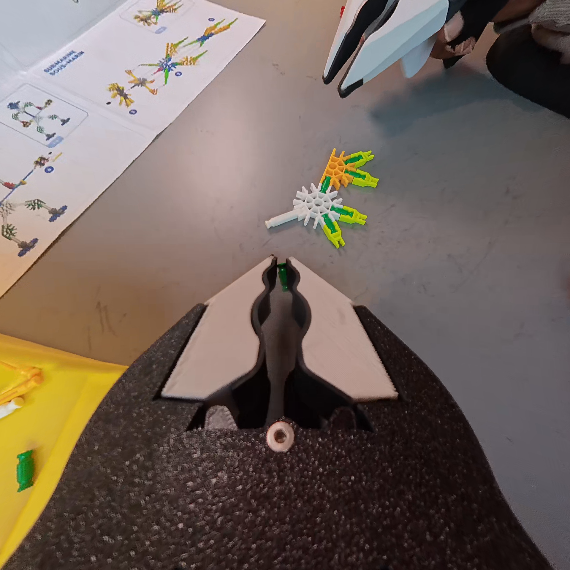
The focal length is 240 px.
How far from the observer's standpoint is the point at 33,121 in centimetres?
20.8

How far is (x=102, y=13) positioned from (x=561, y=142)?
0.466 m

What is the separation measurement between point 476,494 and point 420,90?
1.017 feet

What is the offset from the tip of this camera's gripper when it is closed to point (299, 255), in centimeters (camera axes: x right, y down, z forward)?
(1.0, -0.7, 2.4)

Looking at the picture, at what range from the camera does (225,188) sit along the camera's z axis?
193mm

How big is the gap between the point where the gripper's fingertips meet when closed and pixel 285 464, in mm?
116

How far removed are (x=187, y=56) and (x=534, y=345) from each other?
0.385 m

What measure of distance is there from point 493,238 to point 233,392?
22.0 centimetres

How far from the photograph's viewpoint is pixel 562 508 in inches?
5.13

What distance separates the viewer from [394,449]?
0.165 feet

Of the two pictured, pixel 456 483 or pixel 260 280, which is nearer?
pixel 456 483

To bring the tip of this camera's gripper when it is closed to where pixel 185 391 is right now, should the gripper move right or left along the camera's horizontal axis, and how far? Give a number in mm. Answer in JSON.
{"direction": "left", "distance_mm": 27}

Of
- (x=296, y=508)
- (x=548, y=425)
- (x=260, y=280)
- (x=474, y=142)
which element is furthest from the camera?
(x=474, y=142)

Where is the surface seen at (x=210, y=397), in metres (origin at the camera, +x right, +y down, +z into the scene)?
(-0.020, 0.030, 0.064)

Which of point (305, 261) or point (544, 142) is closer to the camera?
point (305, 261)

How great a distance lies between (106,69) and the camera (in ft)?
0.754

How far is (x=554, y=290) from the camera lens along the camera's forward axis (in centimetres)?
17.1

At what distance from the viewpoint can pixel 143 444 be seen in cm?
5.4

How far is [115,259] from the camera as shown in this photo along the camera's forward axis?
172 mm

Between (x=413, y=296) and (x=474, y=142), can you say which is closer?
(x=413, y=296)

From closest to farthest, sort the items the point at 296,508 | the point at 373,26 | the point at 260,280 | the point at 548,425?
1. the point at 296,508
2. the point at 260,280
3. the point at 548,425
4. the point at 373,26

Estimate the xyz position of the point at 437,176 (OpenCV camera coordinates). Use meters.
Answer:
(0.128, -0.091, 0.201)

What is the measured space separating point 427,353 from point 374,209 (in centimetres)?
11.2

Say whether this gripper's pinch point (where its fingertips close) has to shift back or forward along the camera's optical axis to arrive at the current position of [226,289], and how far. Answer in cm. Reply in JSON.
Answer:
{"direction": "back", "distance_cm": 4.6}

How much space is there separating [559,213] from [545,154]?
0.202 ft

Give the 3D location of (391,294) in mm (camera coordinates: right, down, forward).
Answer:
(75, 7, 168)

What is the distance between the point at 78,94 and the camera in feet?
0.716
